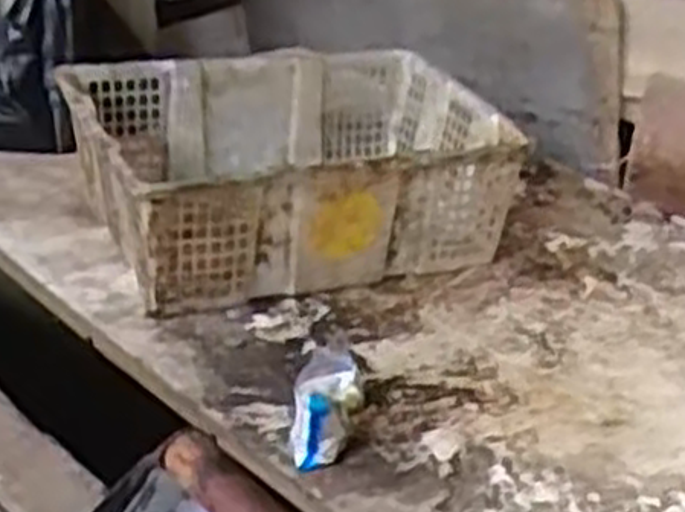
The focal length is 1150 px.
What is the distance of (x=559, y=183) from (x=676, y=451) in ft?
2.06

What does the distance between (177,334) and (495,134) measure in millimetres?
452

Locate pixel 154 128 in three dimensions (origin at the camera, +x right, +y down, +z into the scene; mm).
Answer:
(-232, -159, 1473)

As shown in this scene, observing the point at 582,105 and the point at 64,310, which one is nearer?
the point at 64,310

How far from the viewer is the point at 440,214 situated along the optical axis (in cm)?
133.1

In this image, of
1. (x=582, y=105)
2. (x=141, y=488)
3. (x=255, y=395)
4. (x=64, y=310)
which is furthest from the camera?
(x=582, y=105)

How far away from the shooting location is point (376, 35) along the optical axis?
1.96m

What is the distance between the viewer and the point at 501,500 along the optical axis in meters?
1.00

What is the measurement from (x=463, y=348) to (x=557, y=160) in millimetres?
595

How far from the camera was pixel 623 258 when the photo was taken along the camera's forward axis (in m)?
1.43

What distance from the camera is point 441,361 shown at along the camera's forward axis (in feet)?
3.91

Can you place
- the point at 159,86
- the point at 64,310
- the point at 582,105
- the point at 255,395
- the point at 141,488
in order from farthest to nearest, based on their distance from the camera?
the point at 582,105
the point at 159,86
the point at 64,310
the point at 255,395
the point at 141,488

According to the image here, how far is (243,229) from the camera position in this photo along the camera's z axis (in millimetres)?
1223

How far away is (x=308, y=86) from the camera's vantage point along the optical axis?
1.50 metres

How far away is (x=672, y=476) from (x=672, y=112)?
677 millimetres

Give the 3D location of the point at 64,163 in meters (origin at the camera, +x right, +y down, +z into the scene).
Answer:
(-0.357, -0.119, 1.539)

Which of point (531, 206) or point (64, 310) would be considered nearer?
point (64, 310)

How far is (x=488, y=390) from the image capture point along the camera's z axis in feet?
3.79

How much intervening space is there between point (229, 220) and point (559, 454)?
0.42 metres

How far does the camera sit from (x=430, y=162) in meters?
1.28

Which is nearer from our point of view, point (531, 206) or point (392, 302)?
point (392, 302)

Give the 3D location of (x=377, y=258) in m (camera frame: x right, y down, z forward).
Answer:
(0.041, 0.003, 1.322)

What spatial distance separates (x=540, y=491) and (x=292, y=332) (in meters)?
0.35
